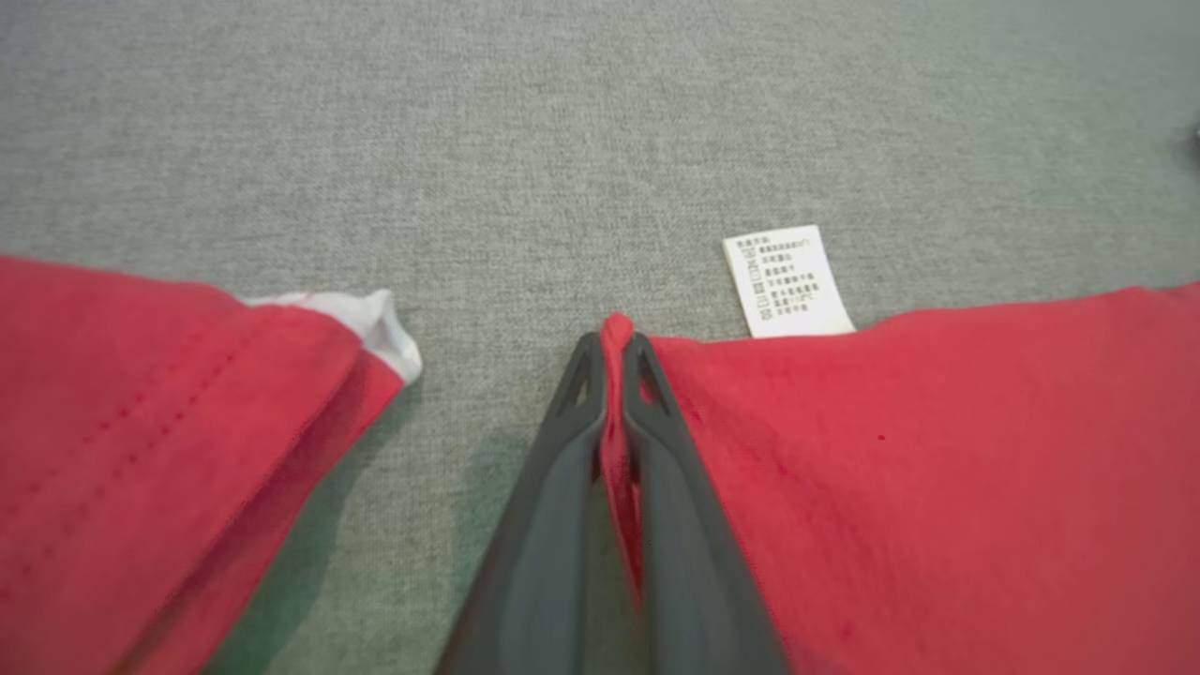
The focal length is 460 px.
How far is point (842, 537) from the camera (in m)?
0.092
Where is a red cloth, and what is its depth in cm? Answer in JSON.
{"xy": [937, 488], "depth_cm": 9.9}
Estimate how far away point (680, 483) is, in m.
0.069
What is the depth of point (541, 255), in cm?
11.1
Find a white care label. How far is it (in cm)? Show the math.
Pixel: (787, 282)
Edges: (771, 229), (803, 334)
Size in the image = sqrt((803 - 771)**2 + (334 - 229)**2) = 110 px
True size ~ 3.0 cm
Distance from the camera = focal length * true size / size in the image = 460 * 3.0 / 110 = 12.5 cm
